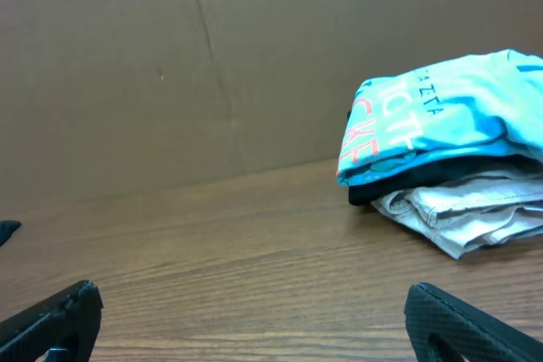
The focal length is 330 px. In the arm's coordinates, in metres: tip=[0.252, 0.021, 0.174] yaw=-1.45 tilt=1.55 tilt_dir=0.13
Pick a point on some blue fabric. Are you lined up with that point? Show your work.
Blue fabric: pixel (487, 105)
Spot straight below the gripper: below the picture
Error right in the picture ~ 0.215 m
Error up in the picture ~ 0.237 m
Picture right, in the arm's axes = (cos(yaw), sin(yaw)) = (cos(-1.45), sin(-1.45)) = (0.121, -0.993)
Picture up, in the arm's axes = (-sin(yaw), cos(yaw)) = (0.993, 0.121)
Move = error right * picture right + error up * picture up = 0.215 * (0.121, -0.993) + 0.237 * (0.993, 0.121) = (0.261, -0.185) m
Target = tip + move = (0.252, 0.021) + (0.261, -0.185) = (0.513, -0.164) m
Length of the move = sqrt(0.261**2 + (-0.185)**2) = 0.320 m
Lined up (within 0.02 m)? 0.320 >= 0.02, so no
